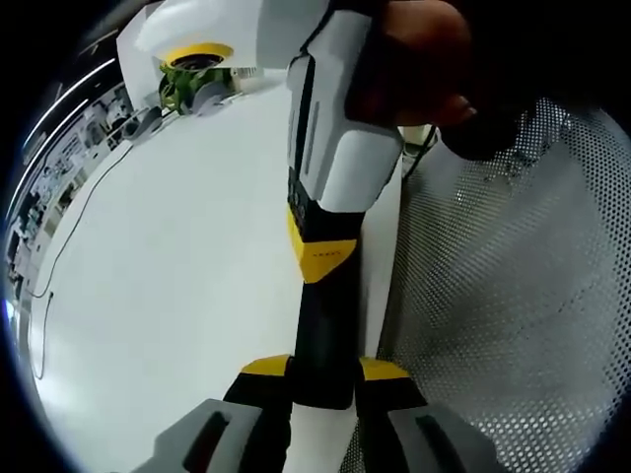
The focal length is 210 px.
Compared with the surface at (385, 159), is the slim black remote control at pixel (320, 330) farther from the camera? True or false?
true
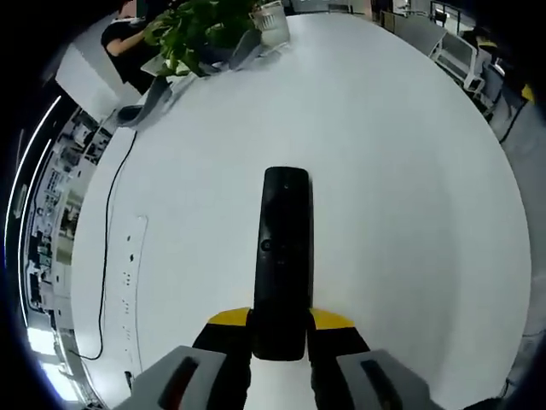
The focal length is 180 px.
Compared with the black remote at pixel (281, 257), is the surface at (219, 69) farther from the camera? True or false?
true
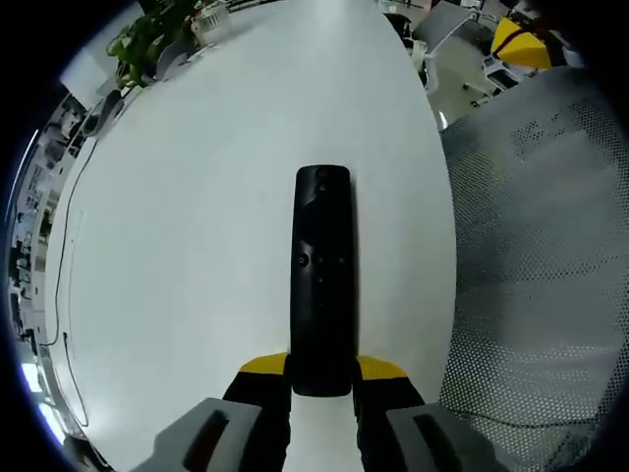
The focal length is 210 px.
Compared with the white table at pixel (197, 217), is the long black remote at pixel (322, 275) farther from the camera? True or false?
false
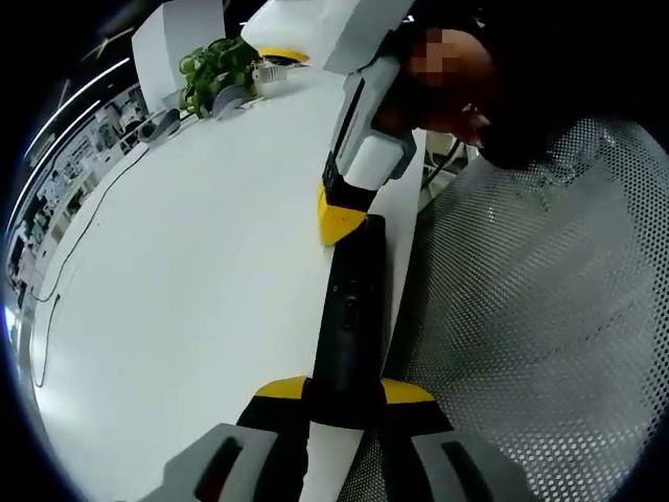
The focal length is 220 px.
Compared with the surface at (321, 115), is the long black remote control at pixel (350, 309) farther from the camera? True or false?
false
